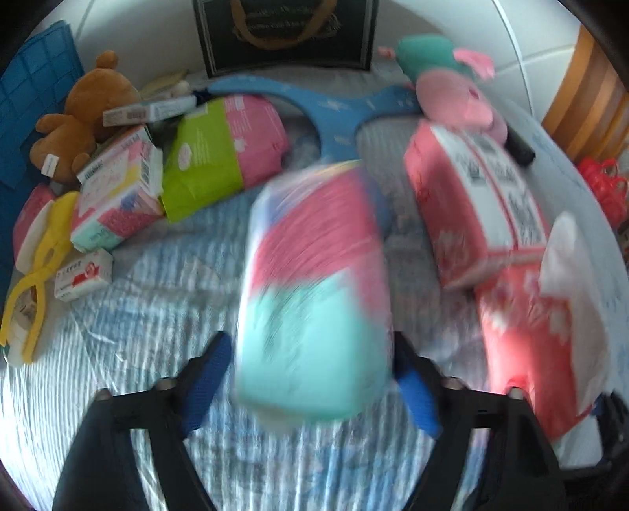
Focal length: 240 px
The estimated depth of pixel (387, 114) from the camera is 22.8 cm.
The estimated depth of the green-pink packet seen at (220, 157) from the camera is 15.4 cm.
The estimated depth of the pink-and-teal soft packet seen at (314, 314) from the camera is 7.9 cm.
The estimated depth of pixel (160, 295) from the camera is 14.2 cm.
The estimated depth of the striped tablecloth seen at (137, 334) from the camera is 13.0 cm.
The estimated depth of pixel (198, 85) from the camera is 29.2 cm.
